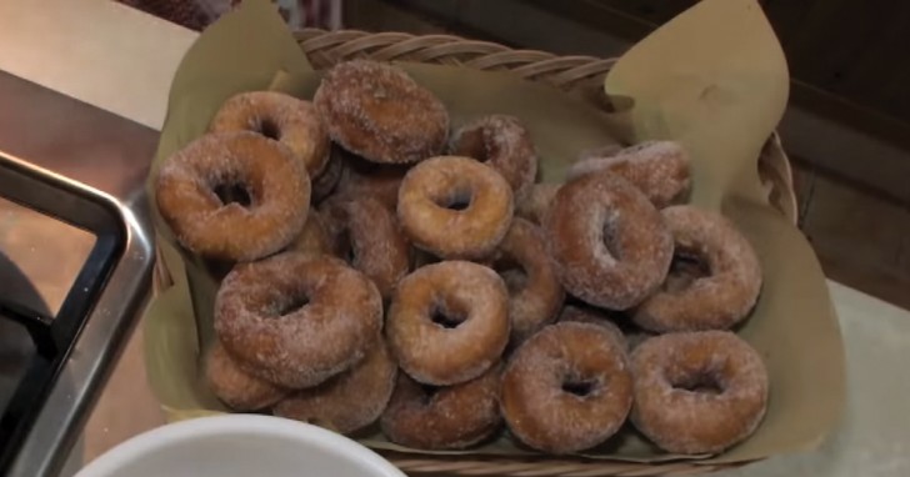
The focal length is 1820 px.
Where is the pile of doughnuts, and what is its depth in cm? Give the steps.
Location: (460, 275)
Opposite edges: (155, 195), (760, 360)
Size in pixels = sqrt((760 - 155)^2 + (360 - 195)^2) = 627 px
Real size: about 35.0 cm
Depth = focal length * real size / size in pixels = 1820 * 35.0 / 627 = 101.6 cm
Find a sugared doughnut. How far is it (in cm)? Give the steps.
Location: (296, 317)
Opposite edges: (215, 317), (381, 317)
Size in pixels = 381 - 215 = 166 px
Real size: about 8.9 cm
Depth = focal length * real size / size in pixels = 1820 * 8.9 / 166 = 97.6 cm
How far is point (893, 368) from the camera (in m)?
1.062
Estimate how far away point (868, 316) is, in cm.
108.1
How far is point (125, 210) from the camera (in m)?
1.031
